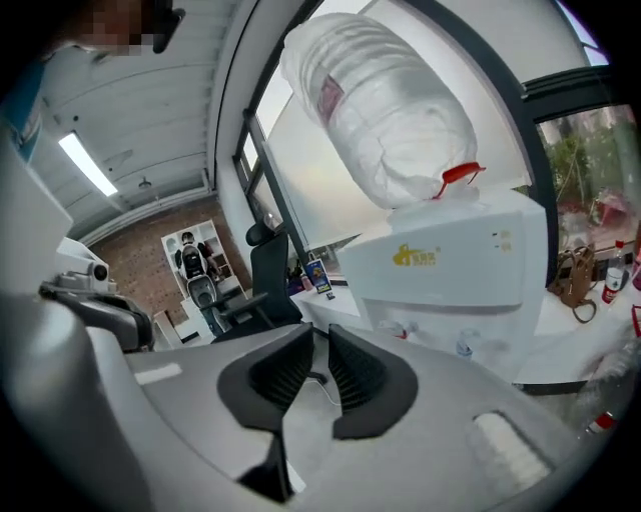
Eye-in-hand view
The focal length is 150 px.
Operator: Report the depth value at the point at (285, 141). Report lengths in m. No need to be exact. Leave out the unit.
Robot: 1.2
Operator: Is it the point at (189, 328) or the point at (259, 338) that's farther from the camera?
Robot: point at (189, 328)
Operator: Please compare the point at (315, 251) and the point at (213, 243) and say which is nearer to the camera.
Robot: point at (315, 251)
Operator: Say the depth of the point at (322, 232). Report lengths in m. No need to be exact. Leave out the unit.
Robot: 1.3
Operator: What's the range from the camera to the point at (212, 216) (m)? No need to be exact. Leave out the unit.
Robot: 2.5
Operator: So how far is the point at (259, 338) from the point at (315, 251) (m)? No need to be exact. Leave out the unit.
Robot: 1.4
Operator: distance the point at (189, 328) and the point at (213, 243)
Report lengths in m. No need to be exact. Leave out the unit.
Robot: 1.6
